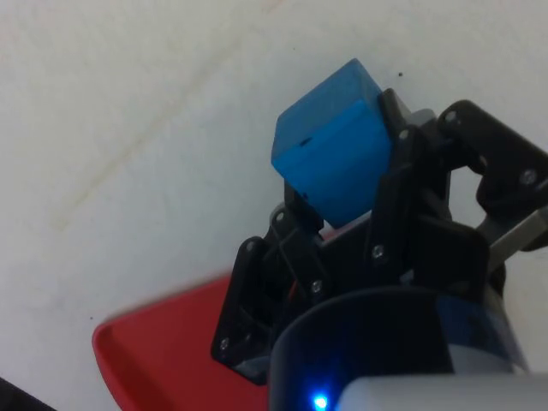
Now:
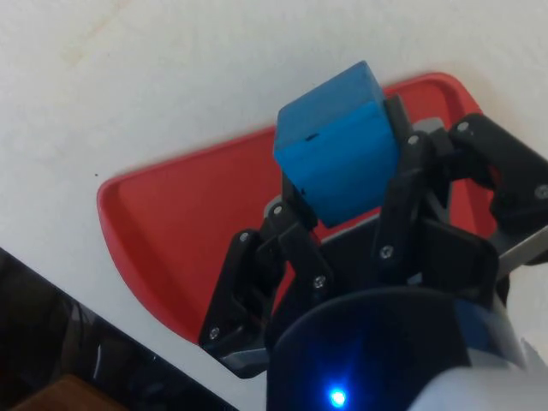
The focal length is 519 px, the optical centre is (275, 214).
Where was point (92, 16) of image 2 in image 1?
[74, 192]
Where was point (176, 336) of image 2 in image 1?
out of view
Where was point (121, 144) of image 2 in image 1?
[110, 291]
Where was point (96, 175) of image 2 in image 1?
[91, 318]
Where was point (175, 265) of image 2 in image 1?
[172, 394]
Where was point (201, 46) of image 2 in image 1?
[172, 208]
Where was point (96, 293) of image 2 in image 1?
out of view
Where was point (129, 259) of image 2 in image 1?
[126, 394]
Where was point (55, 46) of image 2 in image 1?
[44, 217]
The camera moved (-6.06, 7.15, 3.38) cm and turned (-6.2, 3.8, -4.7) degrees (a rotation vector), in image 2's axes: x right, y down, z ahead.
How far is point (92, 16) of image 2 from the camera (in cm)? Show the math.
Same point in image 1: (74, 192)
Lens distortion: small
With the camera's turn undone = (74, 192) rotated by (6.2, -3.8, 4.7) degrees = (35, 115)
Shift in y = 115 - 16 = 99 px
Pixels from centre = 115 - 214 = -99 px
Depth = (focal length · move down - pixels from centre · move ahead) / shift = (519 · 7.15 - (-99) · 3.38) / 99 = (3710.85 - (-334.62)) / 99 = 4045.47 / 99 = 40.9 cm
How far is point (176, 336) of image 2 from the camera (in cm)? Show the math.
Same point in image 1: out of view, so can't triangulate
Depth by eye ≈ 64.6 cm
